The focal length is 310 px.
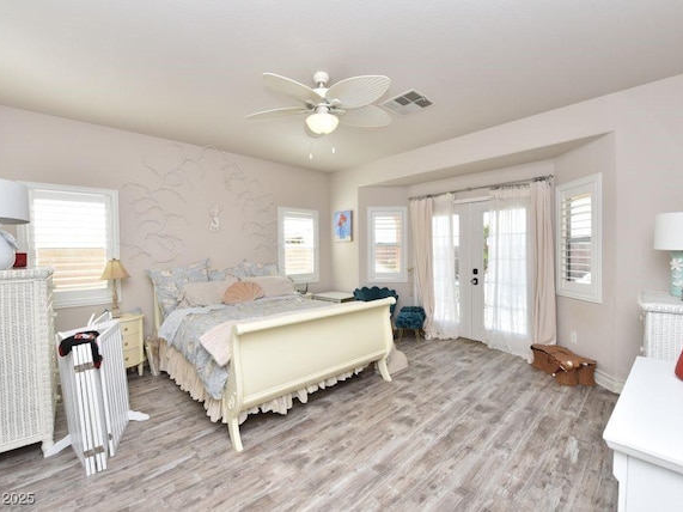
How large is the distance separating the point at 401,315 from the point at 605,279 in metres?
2.49

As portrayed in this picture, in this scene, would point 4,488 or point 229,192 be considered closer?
point 4,488

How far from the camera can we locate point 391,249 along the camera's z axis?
5.19 m

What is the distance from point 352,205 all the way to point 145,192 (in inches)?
116

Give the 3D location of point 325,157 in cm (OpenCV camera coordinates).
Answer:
(-22, -148, 469)

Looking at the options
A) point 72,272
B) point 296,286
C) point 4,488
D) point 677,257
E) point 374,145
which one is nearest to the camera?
point 4,488

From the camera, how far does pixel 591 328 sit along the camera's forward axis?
3.16 m

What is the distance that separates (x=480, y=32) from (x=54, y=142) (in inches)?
159

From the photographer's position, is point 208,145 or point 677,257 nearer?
point 677,257

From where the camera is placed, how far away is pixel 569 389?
9.77 ft

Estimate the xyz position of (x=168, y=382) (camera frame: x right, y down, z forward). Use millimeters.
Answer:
(-1838, 1342, 3378)

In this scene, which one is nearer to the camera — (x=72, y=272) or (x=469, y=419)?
(x=469, y=419)

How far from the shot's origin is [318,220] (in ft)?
18.2

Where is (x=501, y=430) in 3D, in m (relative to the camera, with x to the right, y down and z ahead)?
(1.23, 1.33, 2.36)

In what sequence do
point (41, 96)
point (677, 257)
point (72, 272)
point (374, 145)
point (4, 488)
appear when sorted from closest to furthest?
1. point (4, 488)
2. point (677, 257)
3. point (41, 96)
4. point (72, 272)
5. point (374, 145)

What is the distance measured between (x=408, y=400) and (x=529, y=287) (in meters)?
2.17

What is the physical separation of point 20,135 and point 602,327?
597 centimetres

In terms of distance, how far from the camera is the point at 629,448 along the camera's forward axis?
2.98 feet

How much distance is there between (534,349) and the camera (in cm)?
353

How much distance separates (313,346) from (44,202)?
3107 mm

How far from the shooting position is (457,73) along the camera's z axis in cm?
245

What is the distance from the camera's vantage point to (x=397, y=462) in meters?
2.04

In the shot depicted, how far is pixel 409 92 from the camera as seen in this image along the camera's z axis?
2729mm
